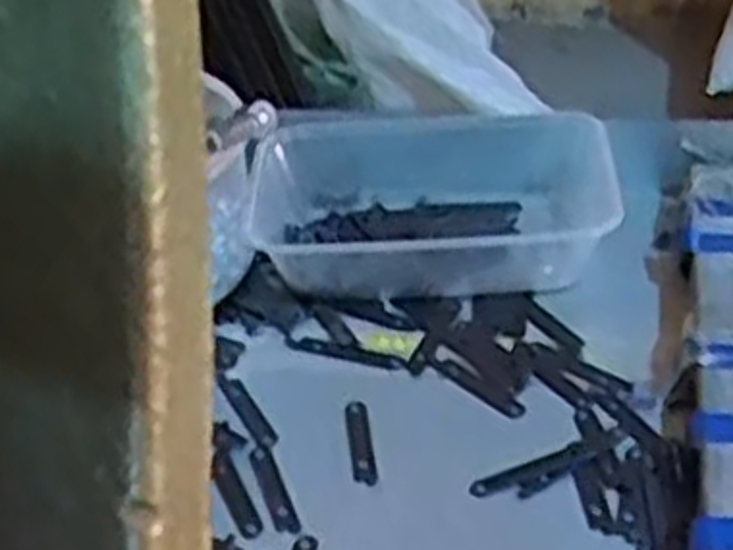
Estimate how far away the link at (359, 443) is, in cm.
51.9
